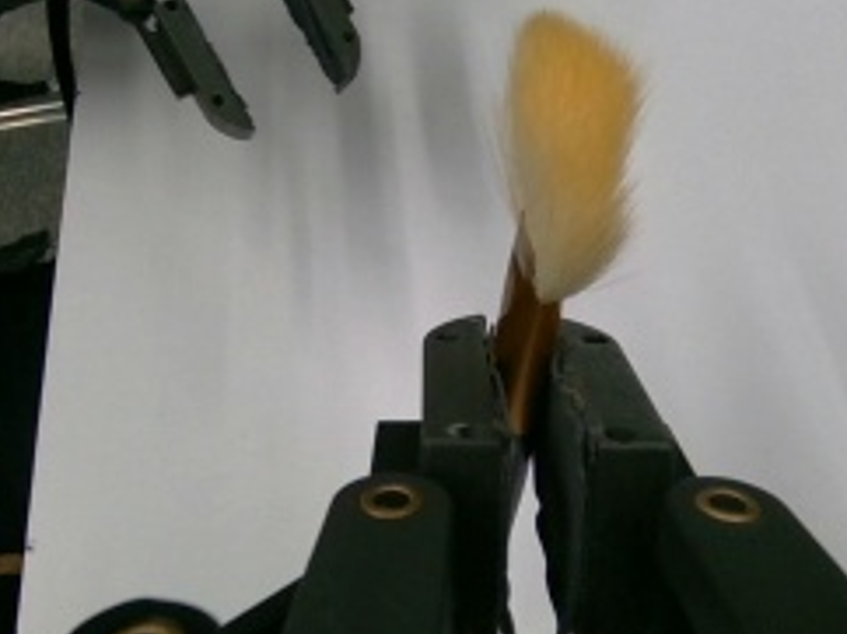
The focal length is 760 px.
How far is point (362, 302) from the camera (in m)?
0.279
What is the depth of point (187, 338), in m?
0.281
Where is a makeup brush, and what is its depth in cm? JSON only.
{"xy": [575, 82], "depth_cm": 8.1}
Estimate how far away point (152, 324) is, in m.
0.285
